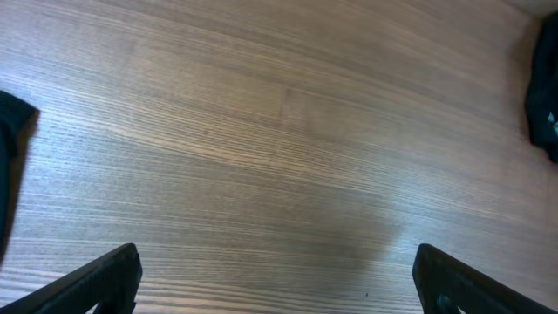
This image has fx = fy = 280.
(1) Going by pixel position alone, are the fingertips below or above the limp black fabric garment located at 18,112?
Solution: below
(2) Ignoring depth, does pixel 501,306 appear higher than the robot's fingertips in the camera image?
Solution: no
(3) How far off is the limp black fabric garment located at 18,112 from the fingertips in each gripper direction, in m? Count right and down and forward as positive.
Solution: -0.21, 0.00, 0.15
